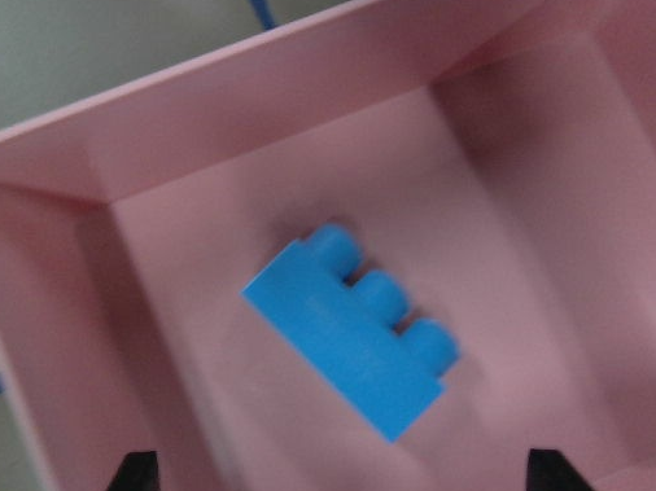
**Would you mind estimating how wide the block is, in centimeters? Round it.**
5

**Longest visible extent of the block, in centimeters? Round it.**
10

